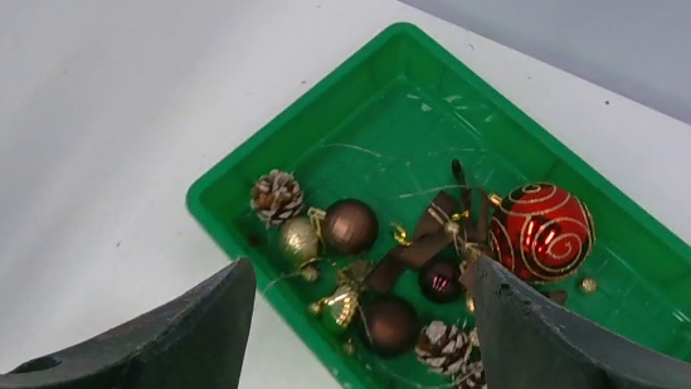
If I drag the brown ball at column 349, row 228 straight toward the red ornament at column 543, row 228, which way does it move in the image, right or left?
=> right
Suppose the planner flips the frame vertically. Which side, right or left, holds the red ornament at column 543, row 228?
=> right
